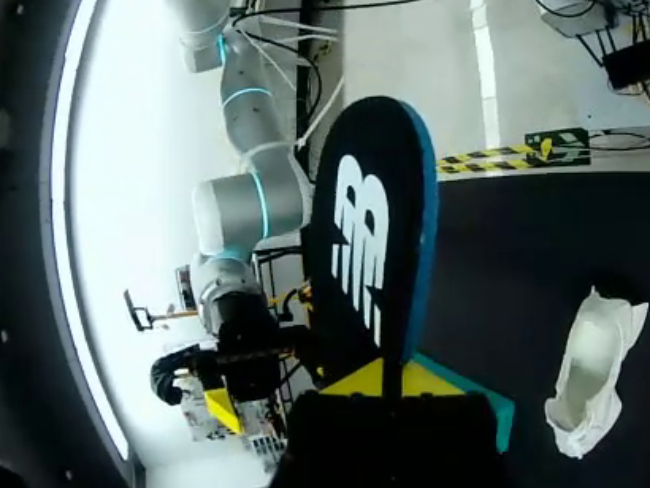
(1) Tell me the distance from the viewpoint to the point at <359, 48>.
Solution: Somewhere near 7.4 ft.
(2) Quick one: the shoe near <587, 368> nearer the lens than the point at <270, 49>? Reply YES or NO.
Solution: YES
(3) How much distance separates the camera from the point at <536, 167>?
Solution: Looks like 3.7 ft.
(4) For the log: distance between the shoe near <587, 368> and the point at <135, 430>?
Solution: Estimated: 12.9 ft.
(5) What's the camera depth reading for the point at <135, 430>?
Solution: 9.1 ft from the camera.
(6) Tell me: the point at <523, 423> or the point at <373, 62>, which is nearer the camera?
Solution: That would be the point at <523, 423>.
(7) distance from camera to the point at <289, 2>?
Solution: Somewhere near 9.3 ft.
